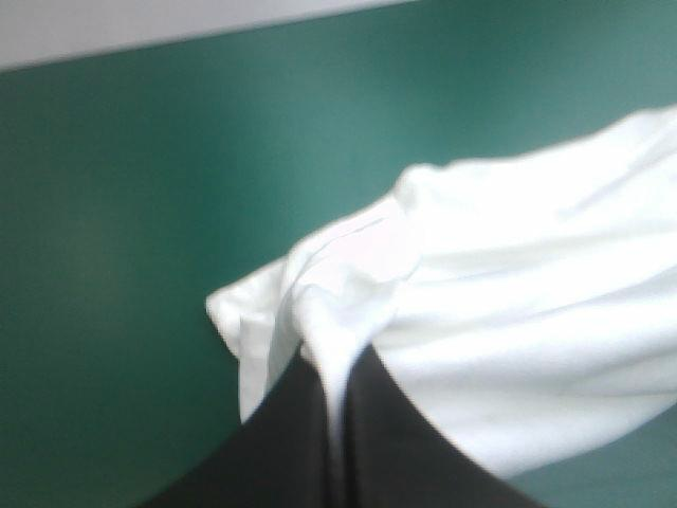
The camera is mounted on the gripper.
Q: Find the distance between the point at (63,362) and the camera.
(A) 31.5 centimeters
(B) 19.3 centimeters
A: A
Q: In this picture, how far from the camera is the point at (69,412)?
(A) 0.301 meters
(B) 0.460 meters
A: A
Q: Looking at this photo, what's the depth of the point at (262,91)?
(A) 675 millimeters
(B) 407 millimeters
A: B
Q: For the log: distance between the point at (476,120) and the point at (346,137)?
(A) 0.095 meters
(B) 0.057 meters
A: A
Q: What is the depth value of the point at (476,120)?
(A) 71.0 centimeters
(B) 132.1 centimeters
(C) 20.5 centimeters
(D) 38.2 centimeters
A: D
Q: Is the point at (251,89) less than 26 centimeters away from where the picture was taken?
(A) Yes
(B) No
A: B
